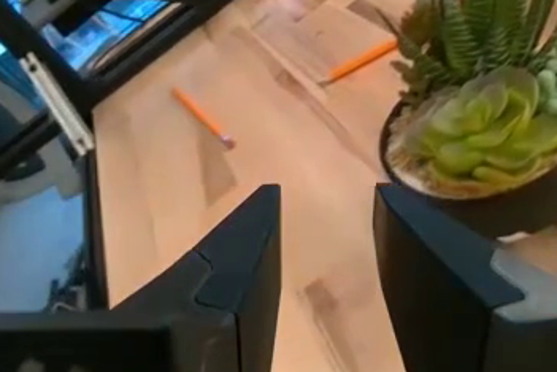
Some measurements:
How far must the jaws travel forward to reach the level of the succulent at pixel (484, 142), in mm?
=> 104
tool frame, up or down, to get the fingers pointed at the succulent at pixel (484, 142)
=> down
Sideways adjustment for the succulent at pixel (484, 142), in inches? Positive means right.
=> +2.9
